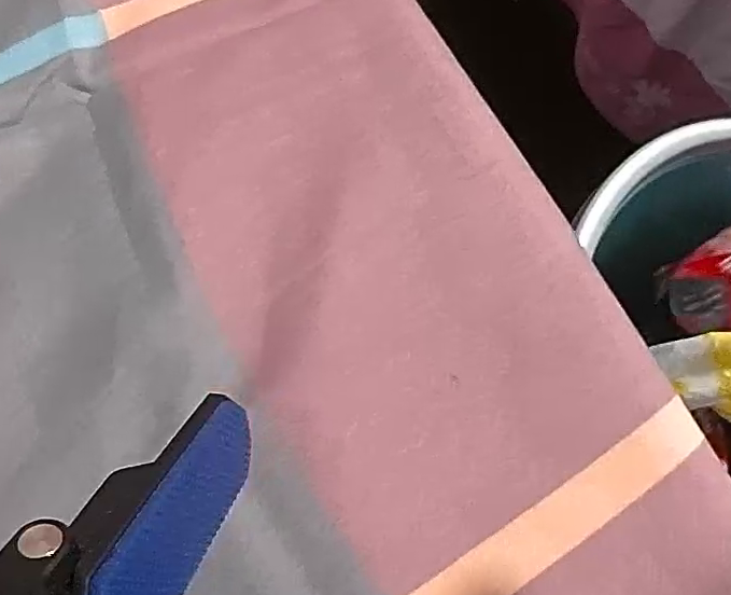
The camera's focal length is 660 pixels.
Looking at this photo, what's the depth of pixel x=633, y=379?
about 0.171 m
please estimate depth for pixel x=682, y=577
about 0.151 m
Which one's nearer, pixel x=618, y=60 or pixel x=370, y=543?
pixel x=370, y=543
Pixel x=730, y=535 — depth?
about 0.155 m
